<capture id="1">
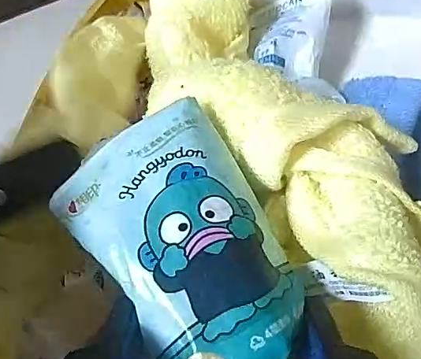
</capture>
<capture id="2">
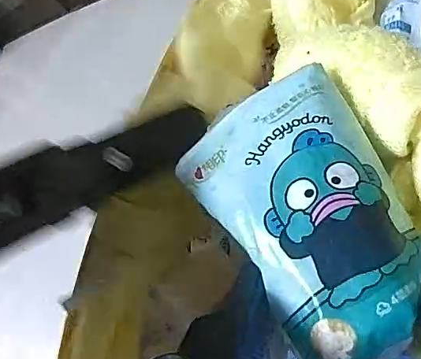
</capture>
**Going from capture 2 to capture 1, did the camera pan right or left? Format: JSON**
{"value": "right"}

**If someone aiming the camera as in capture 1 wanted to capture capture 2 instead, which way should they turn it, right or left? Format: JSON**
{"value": "left"}

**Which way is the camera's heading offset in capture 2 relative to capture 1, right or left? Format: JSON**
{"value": "left"}

